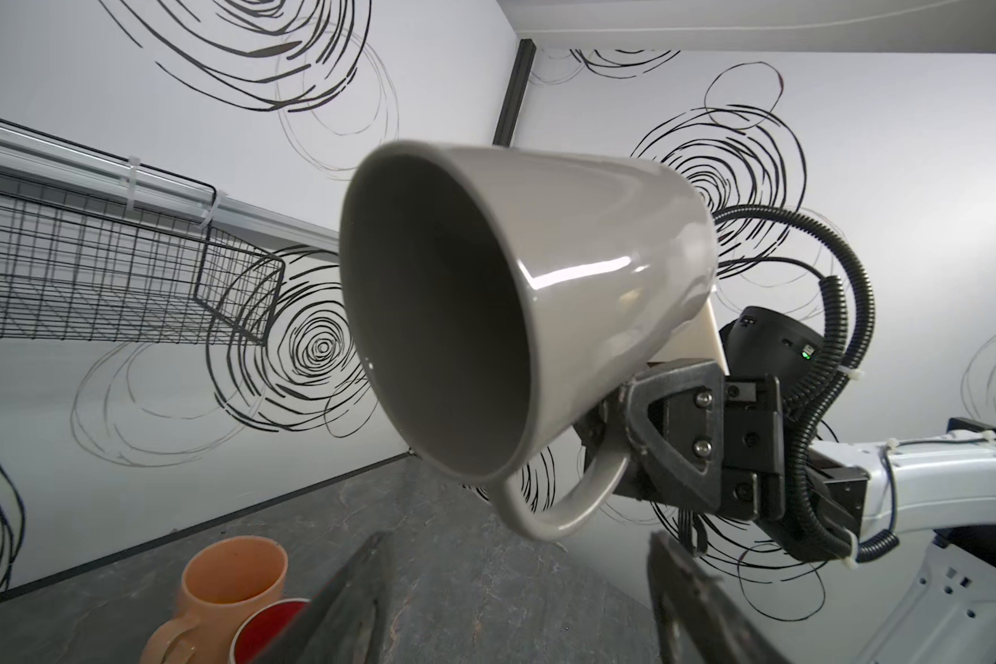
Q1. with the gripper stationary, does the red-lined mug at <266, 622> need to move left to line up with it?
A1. No.

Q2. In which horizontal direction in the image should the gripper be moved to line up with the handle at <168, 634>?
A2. Left.

